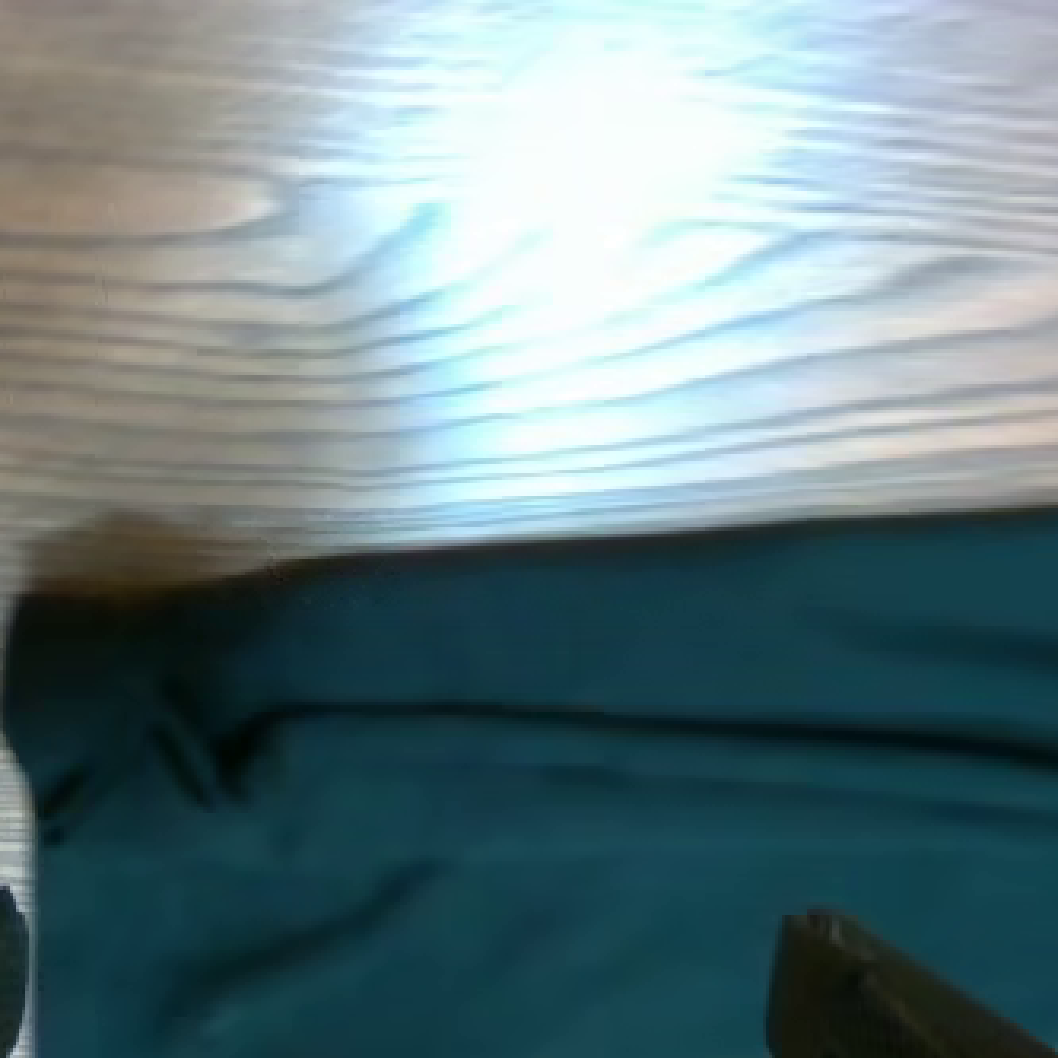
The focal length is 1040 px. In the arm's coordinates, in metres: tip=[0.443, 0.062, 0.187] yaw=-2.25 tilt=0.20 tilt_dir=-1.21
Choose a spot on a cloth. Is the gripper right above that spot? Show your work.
Cloth: at (452, 789)
Where the gripper would land: (331, 498)
Gap right in the picture ≈ 0.034 m
Gap up in the picture ≈ -0.087 m
Picture right, in the arm's axes = (cos(yaw), sin(yaw)) = (cos(-2.25), sin(-2.25)) = (-0.628, -0.778)
Picture up, in the arm's axes = (-sin(yaw), cos(yaw)) = (0.778, -0.628)
Move = gap right * picture right + gap up * picture up = 0.034 * (-0.628, -0.778) + (-0.087) * (0.778, -0.628) = (-0.089, 0.028) m
Target = tip + move = (0.443, 0.062) + (-0.089, 0.028) = (0.354, 0.090) m
Length of the move = sqrt((-0.089)^2 + 0.028^2) = 0.093 m
Lined up (within 0.02 m)? 0.093 >= 0.02, so no
